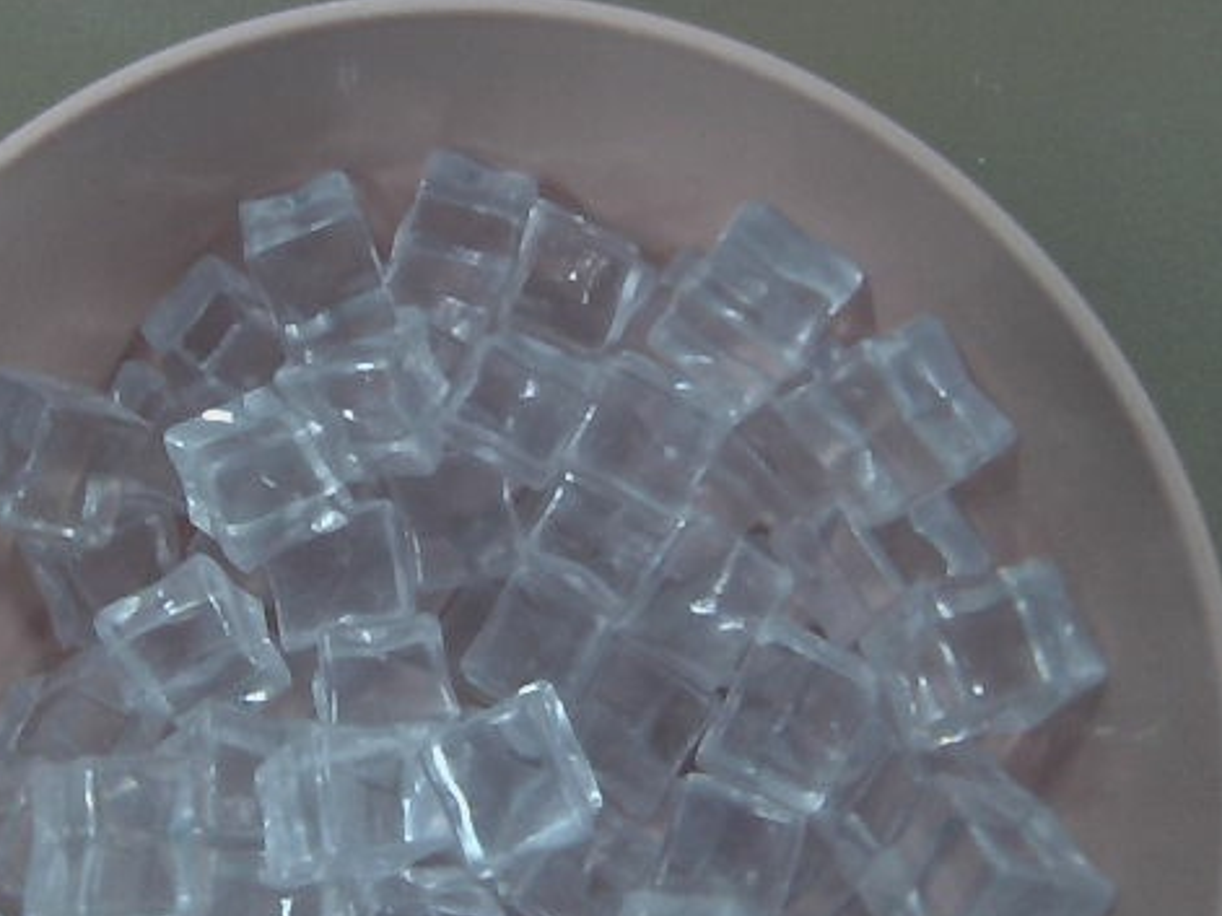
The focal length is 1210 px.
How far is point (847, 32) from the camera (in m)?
0.28
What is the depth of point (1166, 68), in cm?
27.3
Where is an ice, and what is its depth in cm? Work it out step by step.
Location: (512, 771)
Edges: (483, 711), (543, 849)
Span in the image = √((543 − 483)² + (849 − 711)²) = 150 px
Real span ≈ 2.3 cm
Depth = focal length × real span ÷ span in the image = 1210 × 2.3 ÷ 150 = 18.6 cm
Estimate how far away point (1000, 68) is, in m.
0.28
